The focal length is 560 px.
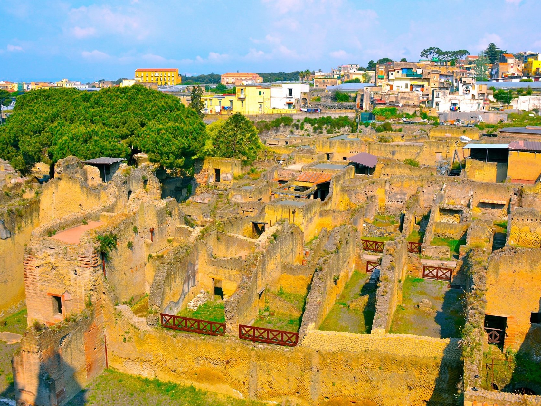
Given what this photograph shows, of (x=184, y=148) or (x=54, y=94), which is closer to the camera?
(x=184, y=148)

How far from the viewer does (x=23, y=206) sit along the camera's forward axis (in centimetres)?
2082

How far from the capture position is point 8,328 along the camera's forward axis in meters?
18.8

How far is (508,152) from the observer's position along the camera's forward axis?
32446mm

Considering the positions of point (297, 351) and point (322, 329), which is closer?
point (297, 351)

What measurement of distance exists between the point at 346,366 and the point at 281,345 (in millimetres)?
1984

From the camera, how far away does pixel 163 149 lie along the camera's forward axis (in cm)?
3376

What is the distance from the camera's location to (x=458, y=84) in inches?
2640

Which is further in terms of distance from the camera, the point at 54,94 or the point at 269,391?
the point at 54,94

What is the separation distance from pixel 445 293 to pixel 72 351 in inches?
490

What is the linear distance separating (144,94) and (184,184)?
25.3 feet

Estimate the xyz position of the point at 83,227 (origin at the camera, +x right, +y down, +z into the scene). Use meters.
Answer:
(-6.08, 0.81, 18.22)

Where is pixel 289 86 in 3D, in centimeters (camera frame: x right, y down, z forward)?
(248, -1501, 7257)

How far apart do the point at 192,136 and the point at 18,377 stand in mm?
23920

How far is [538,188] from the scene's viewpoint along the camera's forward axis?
1101 inches

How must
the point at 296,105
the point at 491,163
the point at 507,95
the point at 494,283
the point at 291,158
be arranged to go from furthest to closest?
1. the point at 296,105
2. the point at 507,95
3. the point at 291,158
4. the point at 491,163
5. the point at 494,283

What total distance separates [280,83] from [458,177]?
4774 cm

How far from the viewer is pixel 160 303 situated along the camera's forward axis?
16.3m

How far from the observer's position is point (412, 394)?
42.7ft

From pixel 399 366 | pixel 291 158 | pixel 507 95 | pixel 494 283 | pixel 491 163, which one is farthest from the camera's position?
pixel 507 95

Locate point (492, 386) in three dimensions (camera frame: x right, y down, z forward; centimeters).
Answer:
(575, 475, 1456)

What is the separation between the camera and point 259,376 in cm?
1412

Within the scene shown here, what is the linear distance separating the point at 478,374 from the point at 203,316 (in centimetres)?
901
